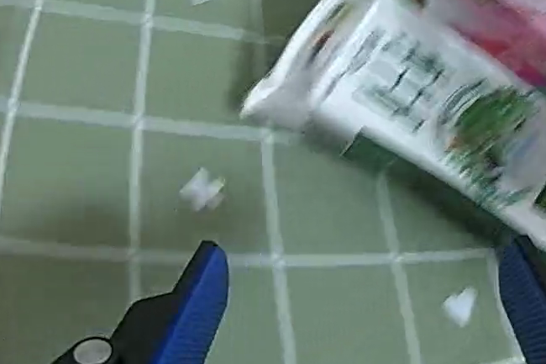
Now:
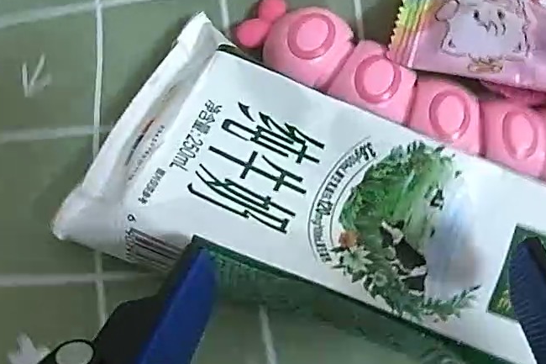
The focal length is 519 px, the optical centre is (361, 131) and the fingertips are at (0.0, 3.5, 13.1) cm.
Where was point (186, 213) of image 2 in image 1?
[353, 107]
